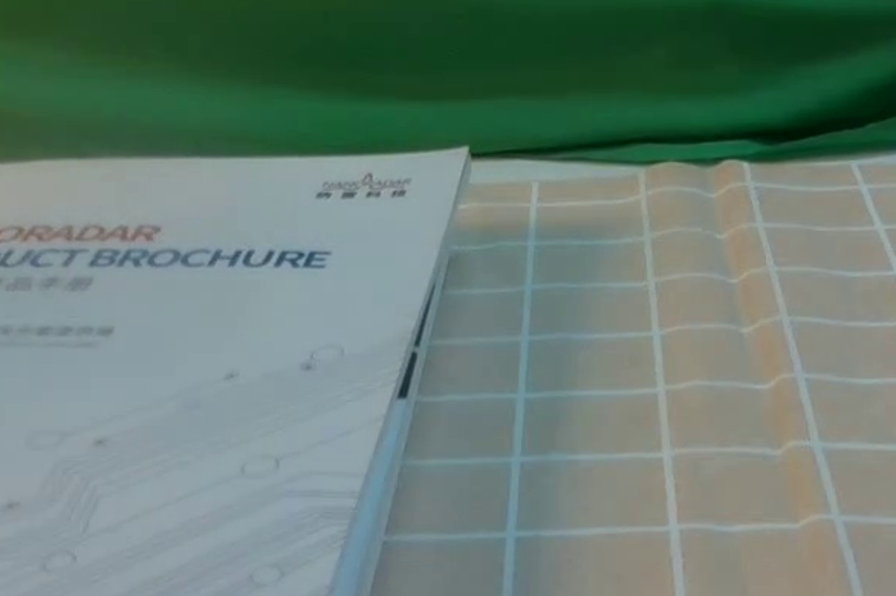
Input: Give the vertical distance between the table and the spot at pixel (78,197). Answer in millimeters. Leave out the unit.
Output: 40
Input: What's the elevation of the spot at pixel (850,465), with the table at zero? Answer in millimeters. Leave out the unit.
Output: 0
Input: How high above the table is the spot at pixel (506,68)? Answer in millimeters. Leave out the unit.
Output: 36
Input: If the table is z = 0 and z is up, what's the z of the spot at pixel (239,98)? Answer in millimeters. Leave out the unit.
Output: 29
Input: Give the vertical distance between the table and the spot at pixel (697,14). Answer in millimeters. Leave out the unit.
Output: 54
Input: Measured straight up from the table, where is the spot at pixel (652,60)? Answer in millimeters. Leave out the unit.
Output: 36
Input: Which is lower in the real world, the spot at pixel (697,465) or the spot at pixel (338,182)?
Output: spot at pixel (697,465)
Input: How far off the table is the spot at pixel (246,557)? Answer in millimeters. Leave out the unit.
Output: 36
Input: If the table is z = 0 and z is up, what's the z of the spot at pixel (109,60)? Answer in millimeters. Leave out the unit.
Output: 46
